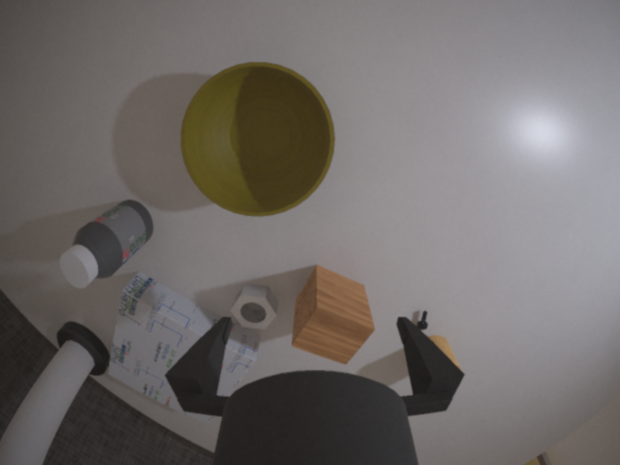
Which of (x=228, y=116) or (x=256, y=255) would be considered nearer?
(x=228, y=116)

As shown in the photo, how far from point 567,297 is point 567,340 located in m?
0.099

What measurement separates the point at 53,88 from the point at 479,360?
22.95 inches

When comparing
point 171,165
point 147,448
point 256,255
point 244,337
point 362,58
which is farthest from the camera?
point 147,448

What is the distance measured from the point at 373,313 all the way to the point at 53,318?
440 millimetres

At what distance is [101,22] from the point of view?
18.9cm

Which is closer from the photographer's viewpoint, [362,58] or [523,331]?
[362,58]

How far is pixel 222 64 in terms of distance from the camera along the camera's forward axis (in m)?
0.211

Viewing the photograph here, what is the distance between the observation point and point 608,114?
0.671 feet

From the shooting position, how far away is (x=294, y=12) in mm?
194

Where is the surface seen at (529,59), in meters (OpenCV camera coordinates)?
(0.195, -0.156, 0.196)

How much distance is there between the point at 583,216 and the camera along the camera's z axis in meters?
0.253

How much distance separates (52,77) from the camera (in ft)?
0.673

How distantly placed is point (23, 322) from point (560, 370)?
102.9cm

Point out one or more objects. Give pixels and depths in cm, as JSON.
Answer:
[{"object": "bolt", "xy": [422, 322], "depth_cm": 29.6}, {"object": "nut", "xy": [251, 314], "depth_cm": 29.3}, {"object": "bowl", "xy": [258, 139], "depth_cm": 23.2}, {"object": "box", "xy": [165, 337], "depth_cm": 27.4}, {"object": "bottle", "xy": [107, 243], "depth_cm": 19.9}, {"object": "block", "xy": [331, 316], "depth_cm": 22.3}]

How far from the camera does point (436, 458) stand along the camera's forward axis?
45.3 centimetres

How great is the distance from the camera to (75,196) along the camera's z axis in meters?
0.255

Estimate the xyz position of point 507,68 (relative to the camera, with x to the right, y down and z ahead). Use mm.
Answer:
(170, -143, 202)
